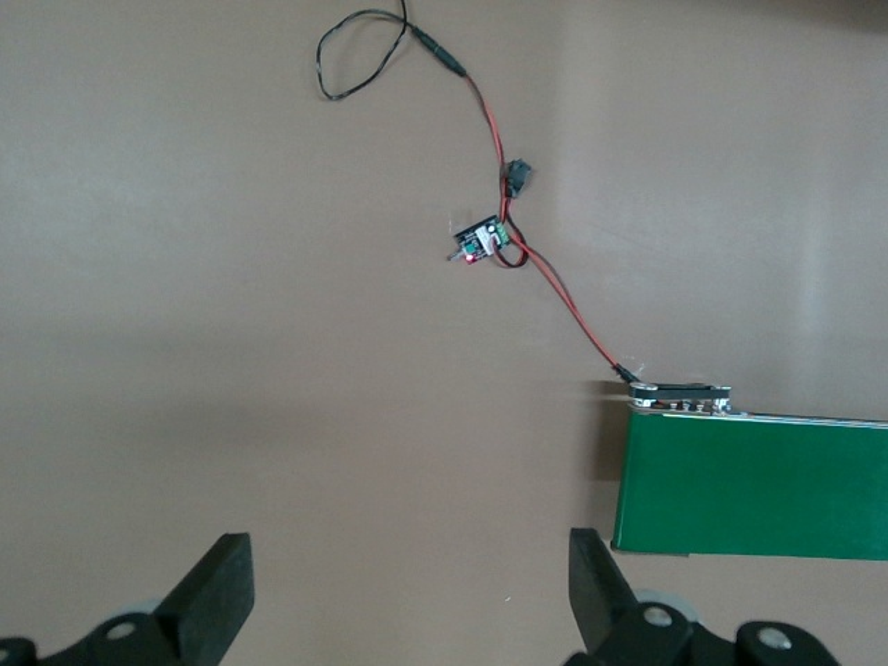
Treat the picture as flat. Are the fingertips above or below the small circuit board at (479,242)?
below

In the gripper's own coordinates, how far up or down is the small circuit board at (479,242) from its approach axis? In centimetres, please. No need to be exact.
13 cm up

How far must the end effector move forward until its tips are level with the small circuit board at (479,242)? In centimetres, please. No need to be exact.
42 cm

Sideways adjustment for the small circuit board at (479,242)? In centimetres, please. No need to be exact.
4 cm to the right

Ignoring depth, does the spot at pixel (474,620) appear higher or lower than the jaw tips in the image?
lower

